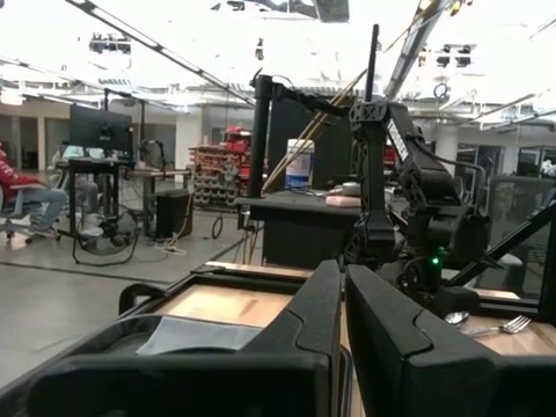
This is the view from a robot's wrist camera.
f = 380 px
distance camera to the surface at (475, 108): 4.5 m
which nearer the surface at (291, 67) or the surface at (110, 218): the surface at (110, 218)
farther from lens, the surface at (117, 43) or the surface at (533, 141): the surface at (117, 43)
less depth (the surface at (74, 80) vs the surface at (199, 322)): the surface at (199, 322)
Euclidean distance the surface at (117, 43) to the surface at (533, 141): 5.5 m
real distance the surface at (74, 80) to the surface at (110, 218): 2.6 m
